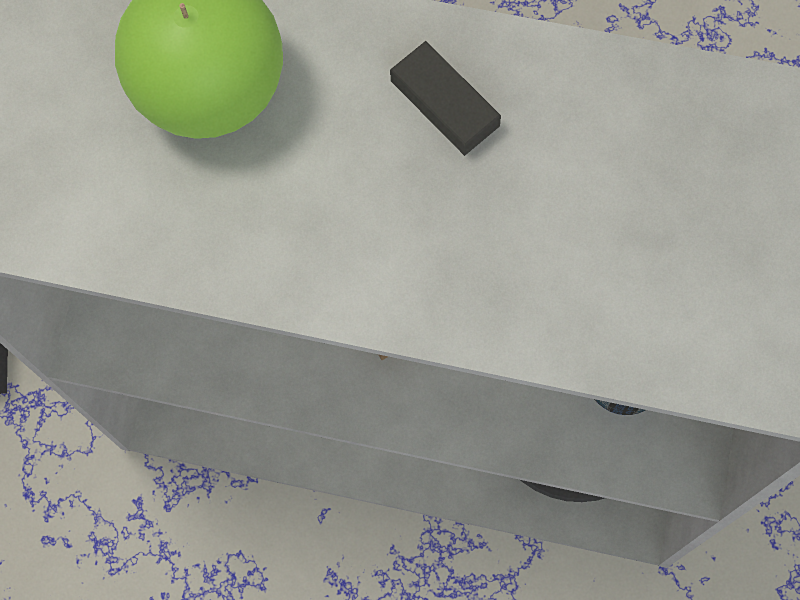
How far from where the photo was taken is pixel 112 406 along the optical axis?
111.3cm

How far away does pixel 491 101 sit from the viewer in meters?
0.71

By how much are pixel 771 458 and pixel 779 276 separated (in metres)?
0.14

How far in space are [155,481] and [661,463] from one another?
0.48 metres

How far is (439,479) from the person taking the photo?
3.843ft

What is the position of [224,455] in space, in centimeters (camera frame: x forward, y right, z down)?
(118.2, -15.2, 13.5)

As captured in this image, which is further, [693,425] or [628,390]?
[693,425]

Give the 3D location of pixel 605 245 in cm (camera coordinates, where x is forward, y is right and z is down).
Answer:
(68.8, 10.4, -2.7)

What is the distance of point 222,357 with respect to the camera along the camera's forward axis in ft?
3.09

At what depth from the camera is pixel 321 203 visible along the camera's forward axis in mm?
699

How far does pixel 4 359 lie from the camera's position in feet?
3.98

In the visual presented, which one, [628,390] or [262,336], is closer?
[628,390]

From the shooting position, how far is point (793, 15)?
51.30 inches

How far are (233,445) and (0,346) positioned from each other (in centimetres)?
22.5

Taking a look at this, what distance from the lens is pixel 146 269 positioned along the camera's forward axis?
691 mm

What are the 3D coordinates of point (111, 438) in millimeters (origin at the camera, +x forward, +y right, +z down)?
(1145, -242, 116)

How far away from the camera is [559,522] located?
1.16 metres

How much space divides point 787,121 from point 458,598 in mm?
580

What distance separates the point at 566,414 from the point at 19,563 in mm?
522

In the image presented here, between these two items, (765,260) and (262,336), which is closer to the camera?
(765,260)

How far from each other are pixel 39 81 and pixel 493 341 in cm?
27.8
